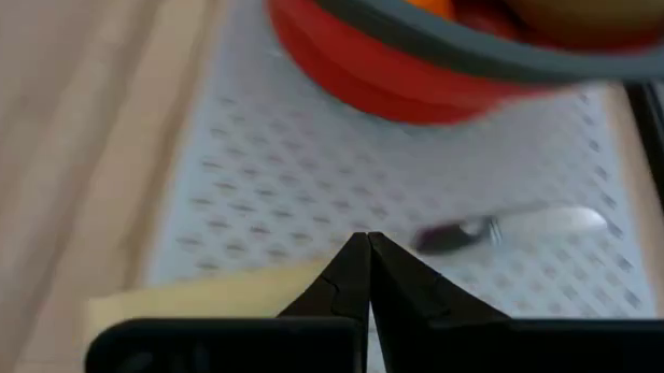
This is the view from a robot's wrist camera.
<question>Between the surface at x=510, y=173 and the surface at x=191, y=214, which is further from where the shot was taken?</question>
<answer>The surface at x=510, y=173.</answer>
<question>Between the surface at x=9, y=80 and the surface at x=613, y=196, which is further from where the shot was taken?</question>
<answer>The surface at x=613, y=196.</answer>
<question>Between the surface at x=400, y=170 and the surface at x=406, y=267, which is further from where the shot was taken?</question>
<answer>The surface at x=400, y=170.</answer>
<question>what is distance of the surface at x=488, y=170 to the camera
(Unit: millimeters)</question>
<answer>Approx. 328 mm.</answer>
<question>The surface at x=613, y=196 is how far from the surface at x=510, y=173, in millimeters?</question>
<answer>Approx. 118 mm.</answer>
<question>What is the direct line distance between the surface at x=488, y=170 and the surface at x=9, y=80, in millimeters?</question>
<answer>Approx. 410 mm.</answer>
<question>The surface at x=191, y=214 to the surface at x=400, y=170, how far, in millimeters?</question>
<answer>Approx. 177 mm.</answer>
